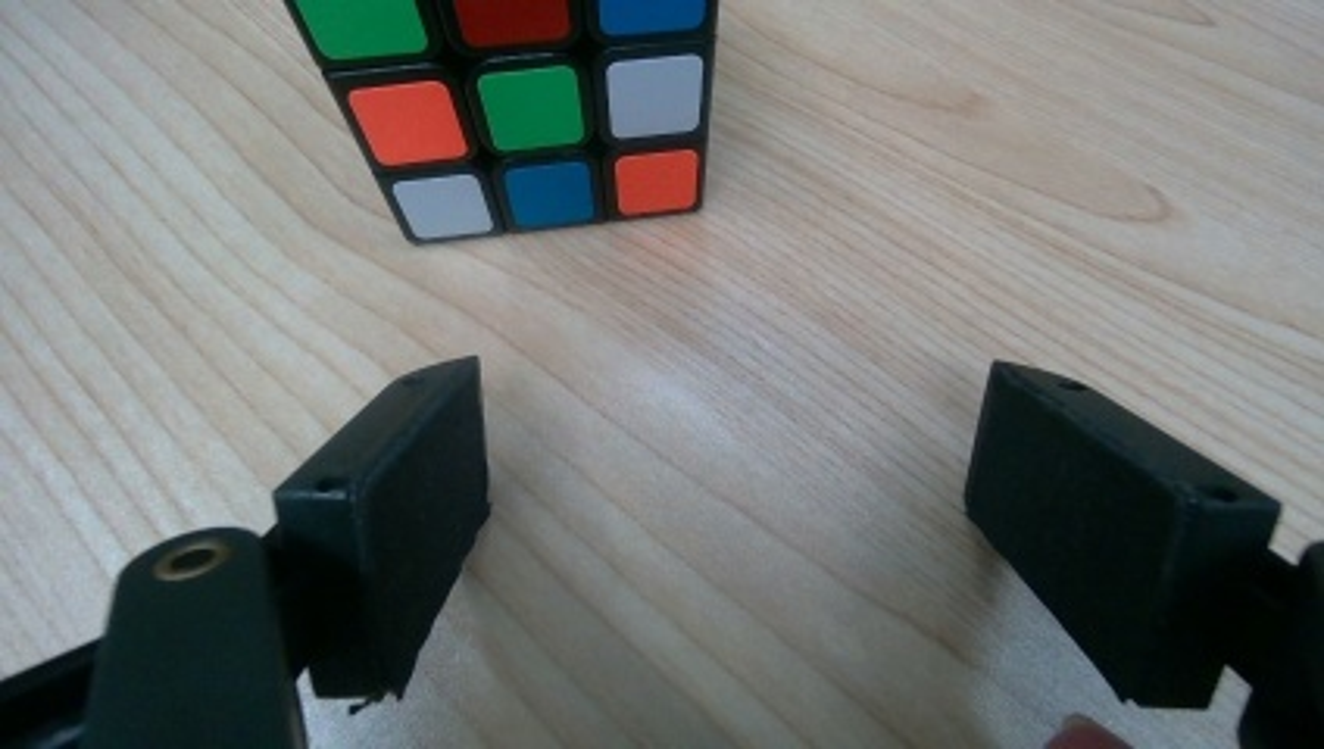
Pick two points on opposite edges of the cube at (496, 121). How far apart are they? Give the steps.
Physical size: about 5.0 cm
Endpoints: (348, 121), (707, 121)
Apparent size = 707 - 348 = 359 px
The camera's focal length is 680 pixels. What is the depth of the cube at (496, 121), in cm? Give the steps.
Distance from the camera = focal length * physical size / apparent size = 680 * 5.0 / 359 = 9.5 cm
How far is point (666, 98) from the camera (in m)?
0.096
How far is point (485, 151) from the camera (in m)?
0.101
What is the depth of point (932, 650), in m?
0.092
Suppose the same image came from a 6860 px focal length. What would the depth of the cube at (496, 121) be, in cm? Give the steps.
Distance from the camera = focal length * physical size / apparent size = 6860 * 5.0 / 359 = 95.5 cm
